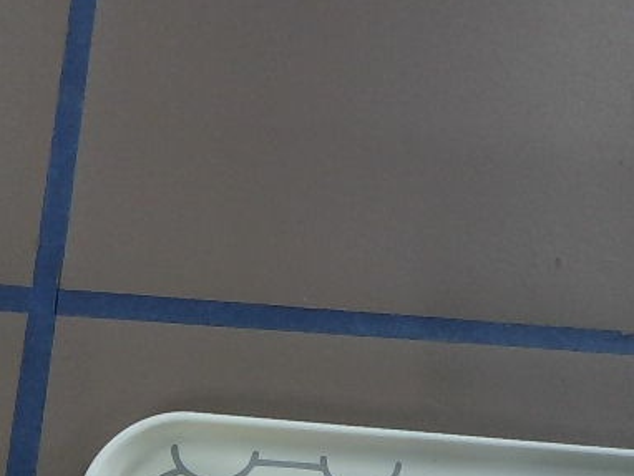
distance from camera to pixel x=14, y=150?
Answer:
12.0 inches
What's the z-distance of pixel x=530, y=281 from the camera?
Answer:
12.7 inches
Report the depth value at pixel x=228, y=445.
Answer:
11.1 inches
